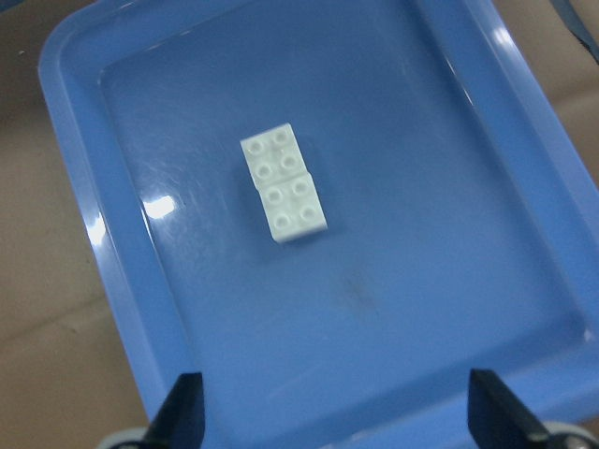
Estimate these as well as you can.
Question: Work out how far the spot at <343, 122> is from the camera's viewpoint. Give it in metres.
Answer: 0.276

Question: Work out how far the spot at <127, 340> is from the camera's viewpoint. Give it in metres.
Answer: 0.236

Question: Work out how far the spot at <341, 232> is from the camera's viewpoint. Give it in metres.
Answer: 0.265

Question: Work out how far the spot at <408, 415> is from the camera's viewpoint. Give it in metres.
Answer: 0.243

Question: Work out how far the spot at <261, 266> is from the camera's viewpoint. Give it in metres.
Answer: 0.267

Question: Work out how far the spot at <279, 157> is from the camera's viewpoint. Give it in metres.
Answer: 0.256

